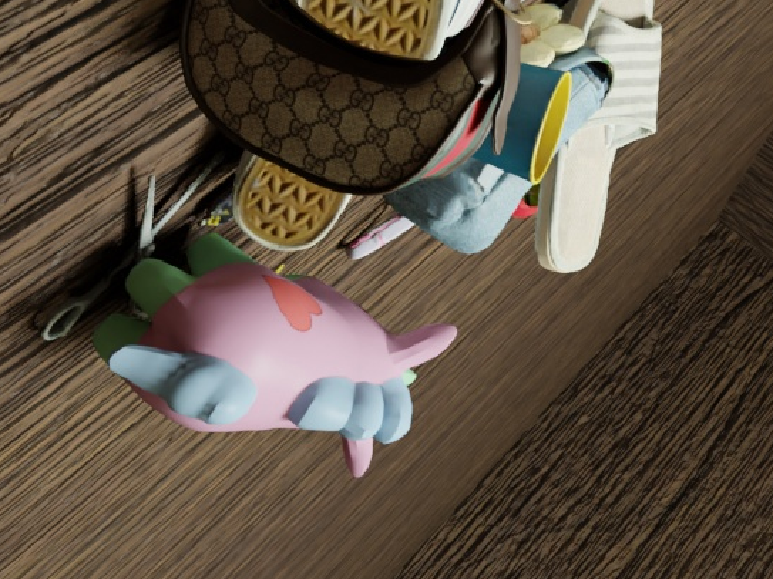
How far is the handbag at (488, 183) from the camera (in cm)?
97.0
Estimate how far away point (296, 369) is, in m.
0.713
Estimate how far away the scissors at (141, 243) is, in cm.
76.4
